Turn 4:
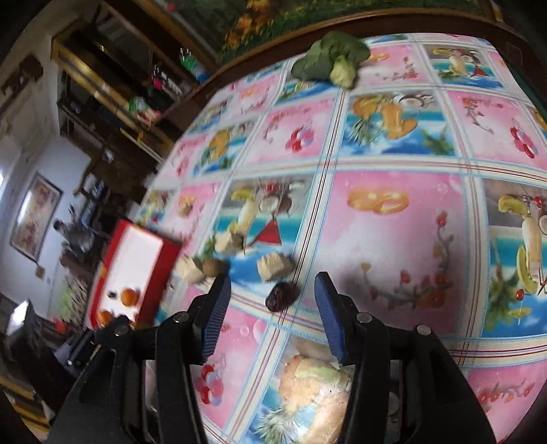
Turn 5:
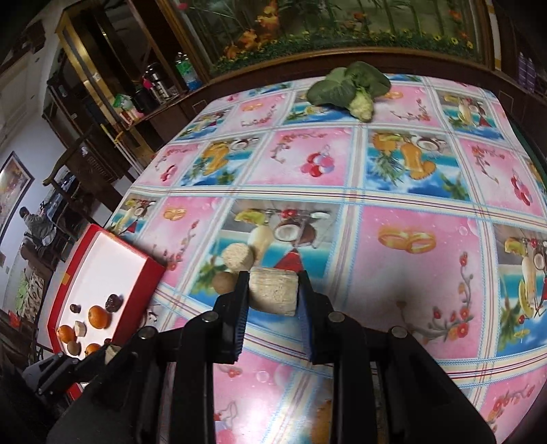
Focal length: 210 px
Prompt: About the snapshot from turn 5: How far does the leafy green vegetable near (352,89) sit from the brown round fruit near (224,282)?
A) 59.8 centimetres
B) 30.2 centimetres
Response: B

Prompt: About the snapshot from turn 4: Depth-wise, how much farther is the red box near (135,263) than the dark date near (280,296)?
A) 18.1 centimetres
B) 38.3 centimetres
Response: A

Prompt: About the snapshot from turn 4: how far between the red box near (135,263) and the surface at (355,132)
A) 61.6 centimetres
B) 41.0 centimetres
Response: B

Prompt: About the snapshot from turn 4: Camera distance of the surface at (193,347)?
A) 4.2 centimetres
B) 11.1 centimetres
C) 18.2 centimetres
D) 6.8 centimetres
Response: D

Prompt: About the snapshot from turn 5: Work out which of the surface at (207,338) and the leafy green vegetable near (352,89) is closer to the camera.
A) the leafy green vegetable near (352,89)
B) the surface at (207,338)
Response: B

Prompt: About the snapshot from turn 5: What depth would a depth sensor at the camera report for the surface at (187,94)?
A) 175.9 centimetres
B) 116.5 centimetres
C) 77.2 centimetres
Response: B

